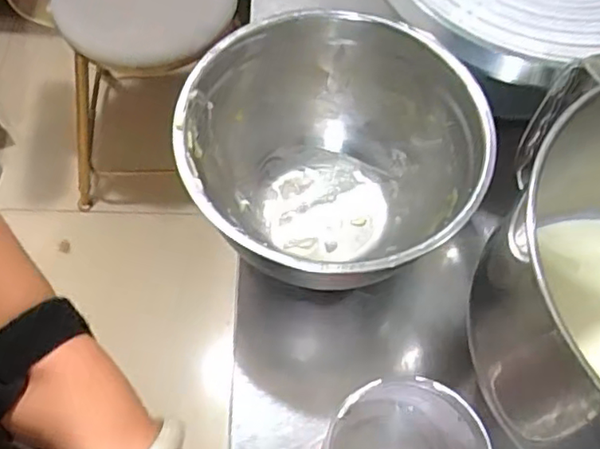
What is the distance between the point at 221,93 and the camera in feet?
1.527

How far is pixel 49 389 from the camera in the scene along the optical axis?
253 millimetres

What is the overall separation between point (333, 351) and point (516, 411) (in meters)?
0.187

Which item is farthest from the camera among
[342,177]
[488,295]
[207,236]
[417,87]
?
[207,236]

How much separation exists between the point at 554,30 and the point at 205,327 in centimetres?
116.8

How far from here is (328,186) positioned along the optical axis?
0.541 m

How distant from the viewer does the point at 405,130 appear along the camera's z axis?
510mm

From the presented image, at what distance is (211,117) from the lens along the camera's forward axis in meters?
0.477

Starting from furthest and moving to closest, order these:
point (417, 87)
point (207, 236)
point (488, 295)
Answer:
point (207, 236) > point (417, 87) > point (488, 295)

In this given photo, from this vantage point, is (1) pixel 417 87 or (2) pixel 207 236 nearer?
(1) pixel 417 87

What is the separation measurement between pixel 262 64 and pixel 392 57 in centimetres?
10.1

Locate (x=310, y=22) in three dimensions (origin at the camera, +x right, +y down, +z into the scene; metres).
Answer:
(0.008, -0.152, 0.466)

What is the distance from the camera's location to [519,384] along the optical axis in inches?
15.15

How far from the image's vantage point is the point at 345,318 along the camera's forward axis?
526 millimetres

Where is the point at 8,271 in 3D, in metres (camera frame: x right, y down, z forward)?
(-0.129, 0.021, 0.272)

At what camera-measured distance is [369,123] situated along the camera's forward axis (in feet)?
1.736

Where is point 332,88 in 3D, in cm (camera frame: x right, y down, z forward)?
(2.8, -11.5, 52.4)

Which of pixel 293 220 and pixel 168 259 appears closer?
pixel 293 220

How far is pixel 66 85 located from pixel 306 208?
1348 mm

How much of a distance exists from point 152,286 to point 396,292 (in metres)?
1.091

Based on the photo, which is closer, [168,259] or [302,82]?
[302,82]

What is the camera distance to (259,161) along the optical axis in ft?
1.711

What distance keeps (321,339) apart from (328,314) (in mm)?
30
